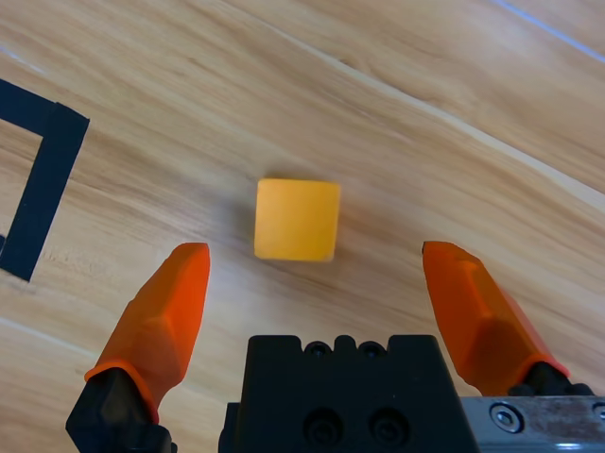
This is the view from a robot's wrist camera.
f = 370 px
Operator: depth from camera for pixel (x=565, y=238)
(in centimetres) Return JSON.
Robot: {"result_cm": 22.7}
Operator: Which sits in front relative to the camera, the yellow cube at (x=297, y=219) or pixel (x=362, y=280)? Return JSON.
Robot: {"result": "yellow cube at (x=297, y=219)"}
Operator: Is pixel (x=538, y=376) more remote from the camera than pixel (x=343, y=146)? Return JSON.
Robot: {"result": false}
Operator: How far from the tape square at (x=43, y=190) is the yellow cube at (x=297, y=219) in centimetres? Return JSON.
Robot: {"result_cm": 14.7}
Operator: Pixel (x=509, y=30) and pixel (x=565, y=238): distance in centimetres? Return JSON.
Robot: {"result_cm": 12.8}
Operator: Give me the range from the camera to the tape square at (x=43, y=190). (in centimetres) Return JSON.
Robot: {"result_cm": 20.8}
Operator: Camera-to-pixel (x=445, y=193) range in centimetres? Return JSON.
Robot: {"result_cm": 21.9}
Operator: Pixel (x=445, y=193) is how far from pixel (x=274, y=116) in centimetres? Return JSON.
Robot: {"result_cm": 11.0}
